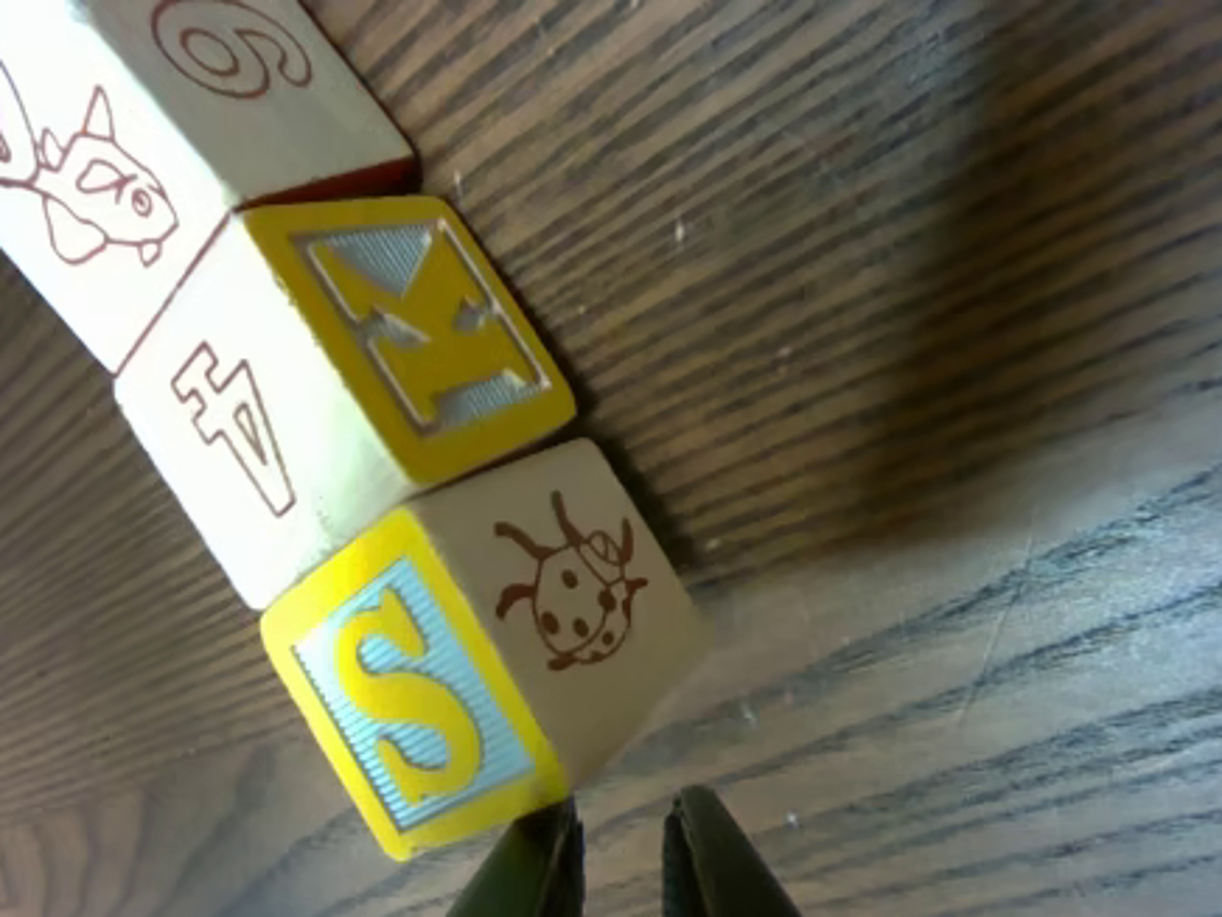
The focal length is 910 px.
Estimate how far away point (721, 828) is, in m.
0.081
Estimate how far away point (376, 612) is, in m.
0.090
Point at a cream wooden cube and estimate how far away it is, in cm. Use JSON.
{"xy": [486, 643], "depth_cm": 8.5}
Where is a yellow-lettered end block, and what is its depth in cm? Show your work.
Location: (385, 657)
Edges: (330, 562), (484, 829)
Span in the image = sqrt((484 - 330)^2 + (829 - 562)^2) = 308 px
Physical span: about 3.1 cm
Depth = focal length * physical span / span in the image = 910 * 3.1 / 308 = 9.2 cm
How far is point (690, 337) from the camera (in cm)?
10.2
